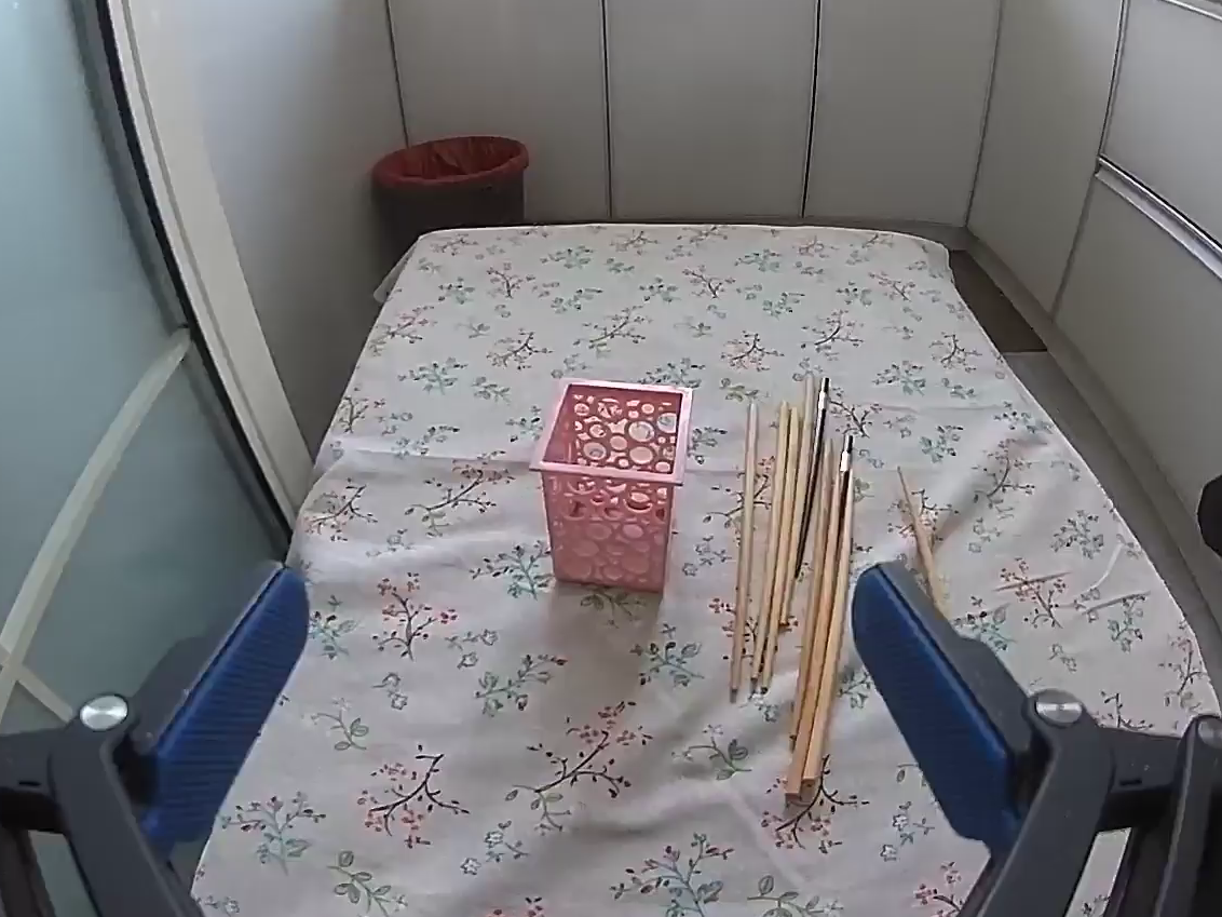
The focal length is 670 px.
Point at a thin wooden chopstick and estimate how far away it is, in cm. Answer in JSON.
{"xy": [747, 481], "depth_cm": 43.9}
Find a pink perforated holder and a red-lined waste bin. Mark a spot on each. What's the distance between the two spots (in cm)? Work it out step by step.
Pink perforated holder: at (592, 525), depth ≈ 35.6 cm
Red-lined waste bin: at (442, 184), depth ≈ 97.4 cm
Gap across the image ≈ 43.9 cm
Depth gap = 97.4 − 35.6 = 61.8 cm
Total distance = √(gap across the image² + depth gap²) = √(43.9² + 61.8²) = 75.8 cm
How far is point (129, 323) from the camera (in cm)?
34.3
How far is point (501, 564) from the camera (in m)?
0.403
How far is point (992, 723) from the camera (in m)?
0.063
